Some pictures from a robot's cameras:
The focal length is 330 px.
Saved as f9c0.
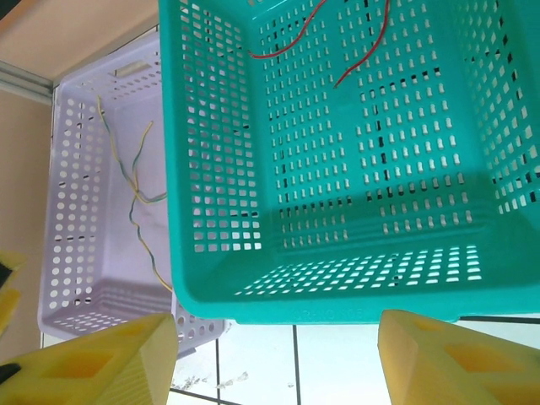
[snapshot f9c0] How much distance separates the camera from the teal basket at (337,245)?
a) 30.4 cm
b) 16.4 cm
a
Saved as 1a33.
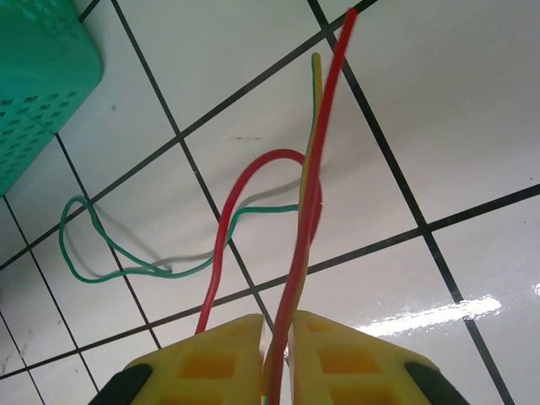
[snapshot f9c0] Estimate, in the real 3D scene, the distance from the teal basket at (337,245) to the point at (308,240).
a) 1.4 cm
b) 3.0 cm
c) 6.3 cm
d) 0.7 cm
b
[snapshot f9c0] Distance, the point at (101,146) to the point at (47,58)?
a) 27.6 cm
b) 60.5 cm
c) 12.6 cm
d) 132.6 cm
a
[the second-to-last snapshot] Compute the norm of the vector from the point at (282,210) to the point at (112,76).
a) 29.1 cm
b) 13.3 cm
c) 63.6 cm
a
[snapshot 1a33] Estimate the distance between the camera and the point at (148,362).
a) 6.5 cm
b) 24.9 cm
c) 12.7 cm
a
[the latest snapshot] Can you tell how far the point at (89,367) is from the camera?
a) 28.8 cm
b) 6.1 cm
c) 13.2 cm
a
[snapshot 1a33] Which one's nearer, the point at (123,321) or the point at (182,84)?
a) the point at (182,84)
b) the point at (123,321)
a
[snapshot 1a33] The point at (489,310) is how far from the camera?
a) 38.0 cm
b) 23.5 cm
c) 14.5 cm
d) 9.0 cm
c
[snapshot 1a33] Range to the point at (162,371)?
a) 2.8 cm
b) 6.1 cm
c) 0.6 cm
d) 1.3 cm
b
